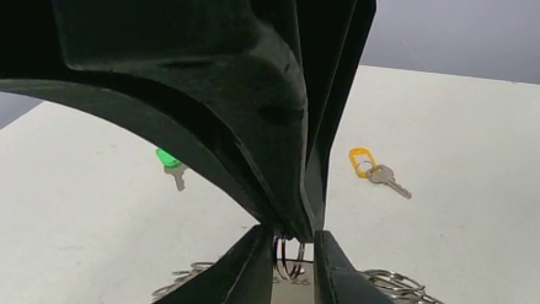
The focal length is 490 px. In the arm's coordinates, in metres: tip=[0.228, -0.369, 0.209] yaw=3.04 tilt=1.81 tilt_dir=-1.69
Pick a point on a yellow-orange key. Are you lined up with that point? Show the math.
Yellow-orange key: pixel (354, 153)
Spot straight below the gripper: (291, 238)
Gap right in the image: about 0.035 m
Gap up in the image: about 0.312 m
Image right, in the arm's axes = (cos(yaw), sin(yaw)) = (cos(3.04), sin(3.04)) = (-0.995, 0.101)
Image up, in the arm's axes = (-sin(yaw), cos(yaw)) = (-0.101, -0.995)
Move = gap right * image right + gap up * image up = 0.035 * (-0.995, 0.101) + 0.312 * (-0.101, -0.995) = (-0.066, -0.307) m
Goal = tip + move = (0.228, -0.369) + (-0.066, -0.307) = (0.162, -0.676) m
Distance to move = sqrt((-0.066)^2 + (-0.307)^2) = 0.314 m
Lined up (within 0.02 m)? 0.314 >= 0.02, so no
